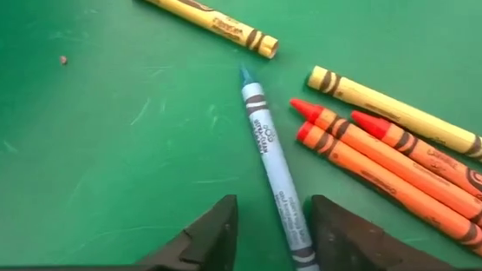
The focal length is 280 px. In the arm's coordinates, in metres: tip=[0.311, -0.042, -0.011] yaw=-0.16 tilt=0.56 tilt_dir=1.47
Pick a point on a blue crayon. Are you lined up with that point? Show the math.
Blue crayon: at (295, 227)
Spot straight below the gripper: (274, 207)
Error right in the picture: about 0.007 m
Error up in the picture: about -0.008 m
Picture right, in the arm's axes = (cos(yaw), sin(yaw)) = (cos(-0.16), sin(-0.16)) = (0.987, -0.159)
Picture up, in the arm's axes = (-sin(yaw), cos(yaw)) = (0.159, 0.987)
Move = error right * picture right + error up * picture up = 0.007 * (0.987, -0.159) + (-0.008) * (0.159, 0.987) = (0.006, -0.009) m
Goal = tip + move = (0.311, -0.042) + (0.006, -0.009) = (0.317, -0.051) m
Length of the move = sqrt(0.006^2 + (-0.009)^2) = 0.011 m
Lined up (within 0.02 m)? 0.011 < 0.02, so yes
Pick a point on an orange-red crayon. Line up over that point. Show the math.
Orange-red crayon: at (430, 209)
Spot straight below the gripper: (274, 207)
Error right in the picture: about 0.055 m
Error up in the picture: about -0.001 m
Picture right, in the arm's axes = (cos(yaw), sin(yaw)) = (cos(-0.16), sin(-0.16)) = (0.987, -0.159)
Picture up, in the arm's axes = (-sin(yaw), cos(yaw)) = (0.159, 0.987)
Move = error right * picture right + error up * picture up = 0.055 * (0.987, -0.159) + (-0.001) * (0.159, 0.987) = (0.054, -0.010) m
Goal = tip + move = (0.311, -0.042) + (0.054, -0.010) = (0.365, -0.052) m
Length of the move = sqrt(0.054^2 + (-0.010)^2) = 0.055 m
Lined up already (within 0.02 m)? 0.055 >= 0.02, so no
